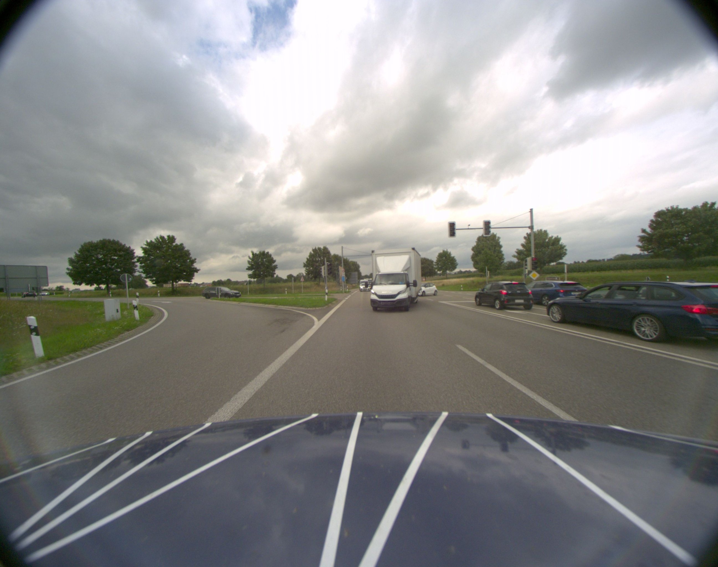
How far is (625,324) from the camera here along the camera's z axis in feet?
21.2

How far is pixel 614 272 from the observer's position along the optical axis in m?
44.9

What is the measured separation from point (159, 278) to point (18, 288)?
59.4 feet

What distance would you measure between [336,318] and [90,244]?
64829 millimetres

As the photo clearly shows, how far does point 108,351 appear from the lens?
23.7ft

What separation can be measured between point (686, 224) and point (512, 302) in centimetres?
4918

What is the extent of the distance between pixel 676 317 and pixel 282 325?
11291mm

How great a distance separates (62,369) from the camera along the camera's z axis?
5830 millimetres

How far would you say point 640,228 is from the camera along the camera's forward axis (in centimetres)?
4305

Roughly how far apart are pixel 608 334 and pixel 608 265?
6309 centimetres

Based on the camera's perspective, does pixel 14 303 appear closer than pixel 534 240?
Yes

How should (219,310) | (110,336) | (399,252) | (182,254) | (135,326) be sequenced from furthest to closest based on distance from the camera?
(182,254) > (219,310) > (399,252) > (135,326) > (110,336)

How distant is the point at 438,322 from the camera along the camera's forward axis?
10.2m

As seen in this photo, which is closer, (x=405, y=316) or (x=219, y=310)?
(x=405, y=316)

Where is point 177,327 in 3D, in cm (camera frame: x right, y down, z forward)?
(-782, 177, 1077)

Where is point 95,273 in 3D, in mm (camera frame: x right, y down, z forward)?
(-50231, -2415, 47727)

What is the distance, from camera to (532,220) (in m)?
21.3

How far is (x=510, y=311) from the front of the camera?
1315cm

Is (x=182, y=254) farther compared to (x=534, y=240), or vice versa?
(x=534, y=240)

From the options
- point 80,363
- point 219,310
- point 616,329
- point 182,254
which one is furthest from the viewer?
point 182,254

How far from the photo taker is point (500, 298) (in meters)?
12.9

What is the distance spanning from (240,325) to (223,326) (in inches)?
26.7

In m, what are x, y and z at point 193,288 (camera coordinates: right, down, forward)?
(-32.03, 0.48, 48.42)
